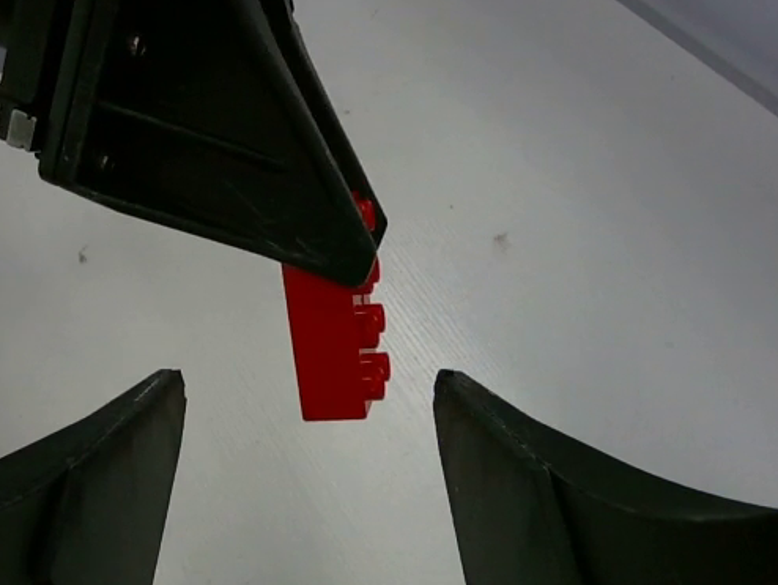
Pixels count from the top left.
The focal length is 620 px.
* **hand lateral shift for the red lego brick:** Right 0.008 meters.
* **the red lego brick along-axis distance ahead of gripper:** 0.025 meters.
